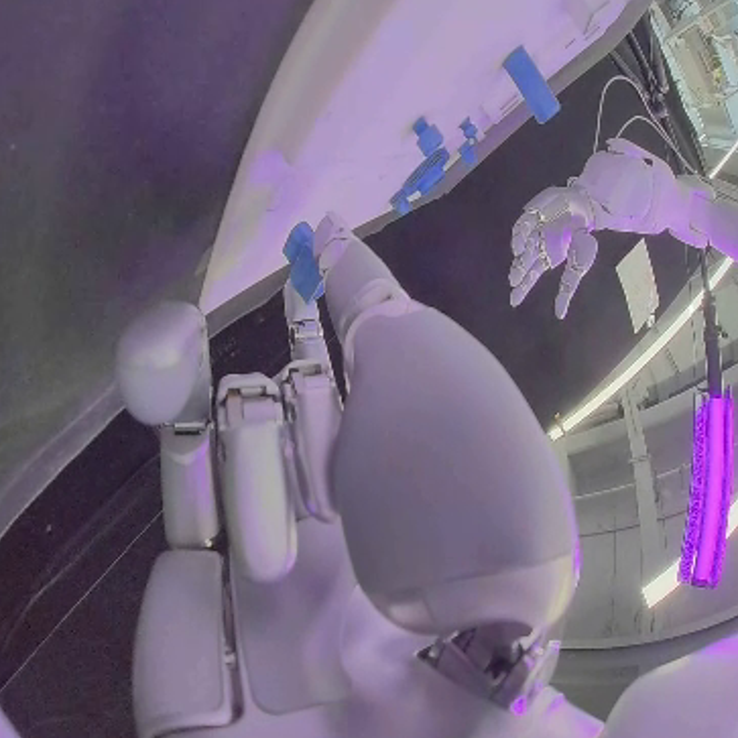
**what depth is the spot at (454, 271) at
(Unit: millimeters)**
1037 mm

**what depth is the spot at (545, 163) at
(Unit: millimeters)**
619 mm

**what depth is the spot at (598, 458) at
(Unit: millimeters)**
2150 mm

